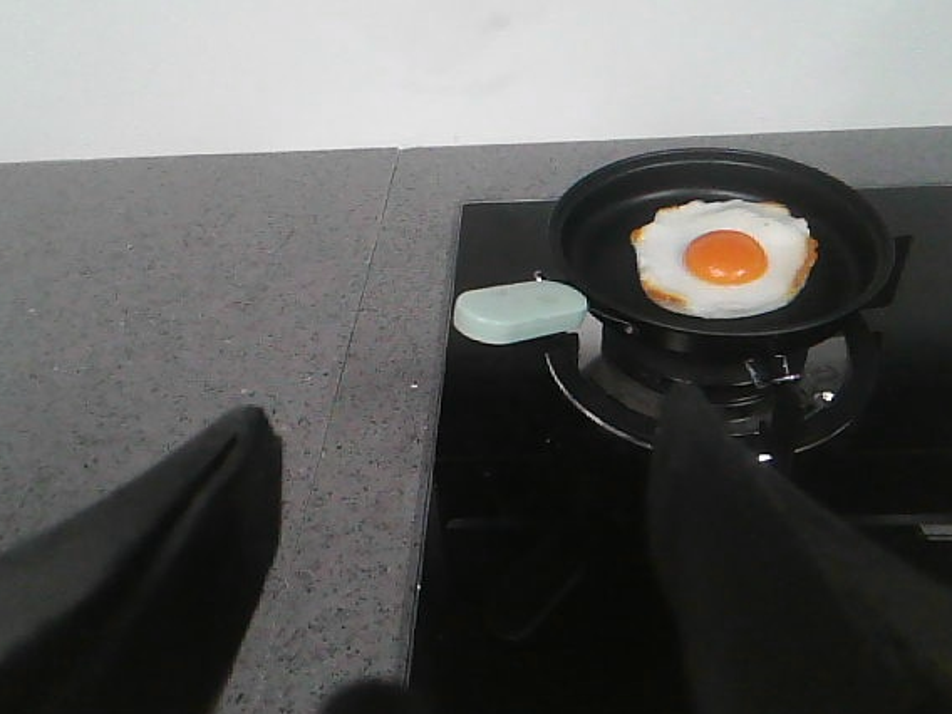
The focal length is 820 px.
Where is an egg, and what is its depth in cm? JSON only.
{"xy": [719, 260], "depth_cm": 40.9}
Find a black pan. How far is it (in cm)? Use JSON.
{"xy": [619, 198], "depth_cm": 46.9}
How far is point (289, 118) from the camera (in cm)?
69.4
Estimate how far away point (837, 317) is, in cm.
35.4
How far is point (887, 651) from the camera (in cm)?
6.9
